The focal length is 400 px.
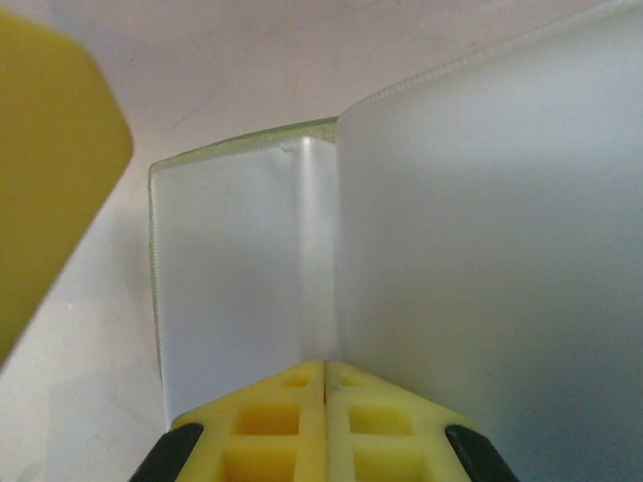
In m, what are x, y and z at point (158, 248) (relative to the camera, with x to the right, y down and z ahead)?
(-0.055, 0.003, 0.134)

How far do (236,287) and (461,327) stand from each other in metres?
0.061

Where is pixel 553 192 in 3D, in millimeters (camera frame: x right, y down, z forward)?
(41, -9, 68)

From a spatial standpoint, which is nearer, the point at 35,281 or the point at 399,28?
the point at 35,281

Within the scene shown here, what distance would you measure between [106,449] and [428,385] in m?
0.178

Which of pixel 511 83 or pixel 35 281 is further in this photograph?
pixel 511 83

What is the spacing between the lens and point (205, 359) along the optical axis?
0.405 ft

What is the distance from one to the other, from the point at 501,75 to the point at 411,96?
1.8 cm

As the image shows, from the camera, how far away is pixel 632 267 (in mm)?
62

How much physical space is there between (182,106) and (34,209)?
11.8cm

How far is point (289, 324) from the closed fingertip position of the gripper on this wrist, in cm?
1.6

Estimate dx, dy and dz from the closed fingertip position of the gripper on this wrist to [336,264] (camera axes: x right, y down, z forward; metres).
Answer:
(0.003, -0.028, 0.001)

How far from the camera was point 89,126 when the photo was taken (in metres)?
0.045

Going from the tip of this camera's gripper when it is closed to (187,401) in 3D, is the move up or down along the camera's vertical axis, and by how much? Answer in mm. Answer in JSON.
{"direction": "down", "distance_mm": 21}

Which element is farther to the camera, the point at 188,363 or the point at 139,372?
the point at 139,372

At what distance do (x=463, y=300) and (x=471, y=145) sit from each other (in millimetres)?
30

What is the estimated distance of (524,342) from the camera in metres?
0.071

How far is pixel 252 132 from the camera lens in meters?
0.120

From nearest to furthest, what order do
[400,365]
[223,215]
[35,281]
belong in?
[35,281]
[400,365]
[223,215]

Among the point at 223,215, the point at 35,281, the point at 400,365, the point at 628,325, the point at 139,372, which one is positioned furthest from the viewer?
the point at 139,372

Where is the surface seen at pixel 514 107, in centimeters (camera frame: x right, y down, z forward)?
(3.6, -2.5, 7.3)

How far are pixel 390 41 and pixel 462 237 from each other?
1.94 inches

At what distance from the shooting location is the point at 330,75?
10.2 centimetres

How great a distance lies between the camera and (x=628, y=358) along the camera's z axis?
63 millimetres

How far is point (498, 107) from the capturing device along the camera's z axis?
0.074 metres

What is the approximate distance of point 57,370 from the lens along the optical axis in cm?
22.3

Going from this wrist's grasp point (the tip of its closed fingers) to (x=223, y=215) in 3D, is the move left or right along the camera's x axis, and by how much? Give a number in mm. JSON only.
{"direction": "left", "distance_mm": 28}
